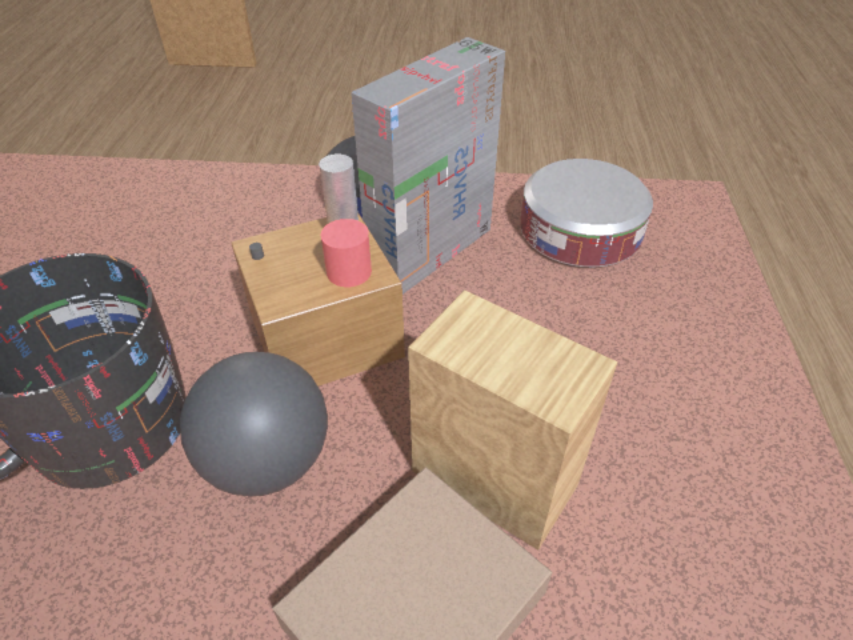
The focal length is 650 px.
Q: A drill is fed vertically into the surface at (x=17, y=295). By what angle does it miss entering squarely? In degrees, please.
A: 89
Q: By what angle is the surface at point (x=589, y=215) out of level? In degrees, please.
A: 0
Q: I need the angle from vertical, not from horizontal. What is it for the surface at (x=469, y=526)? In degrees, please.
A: 90
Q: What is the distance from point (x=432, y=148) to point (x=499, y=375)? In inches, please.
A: 6.5
